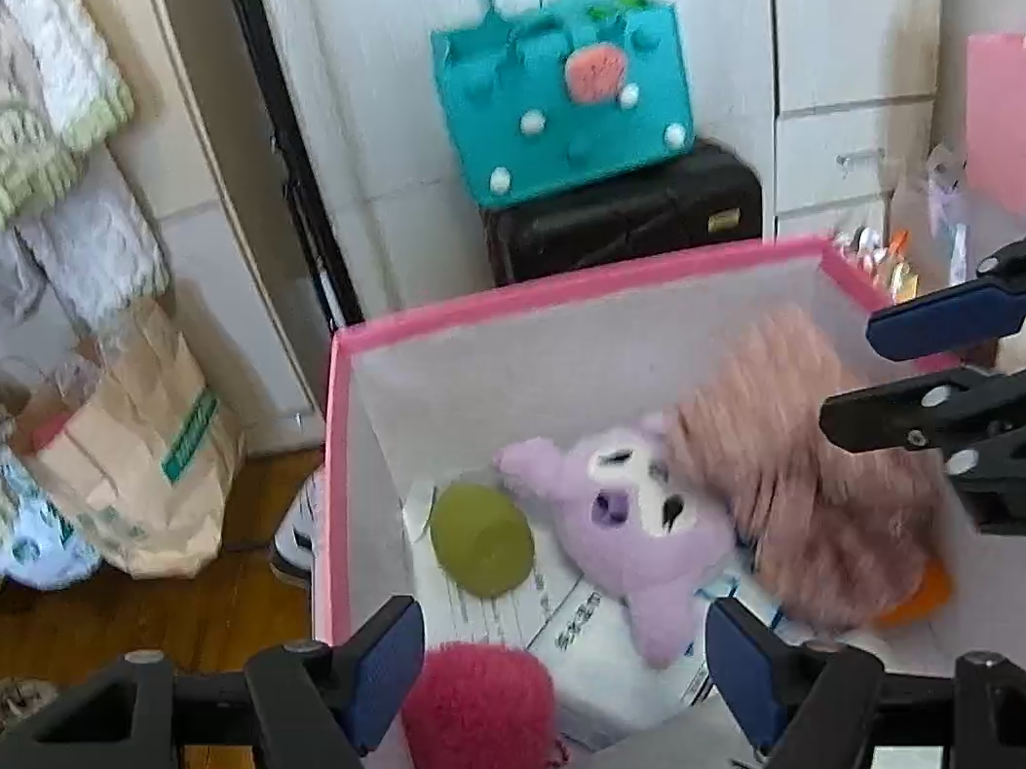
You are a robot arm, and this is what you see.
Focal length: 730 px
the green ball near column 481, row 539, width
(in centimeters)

~4.1 cm.

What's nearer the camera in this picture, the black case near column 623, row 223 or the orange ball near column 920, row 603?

The orange ball.

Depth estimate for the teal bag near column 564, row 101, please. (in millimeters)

~779 mm.

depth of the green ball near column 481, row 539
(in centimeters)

~28.6 cm.

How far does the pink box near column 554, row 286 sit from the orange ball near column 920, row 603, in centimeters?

~18.3 cm.

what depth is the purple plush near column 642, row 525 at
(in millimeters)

~264 mm.

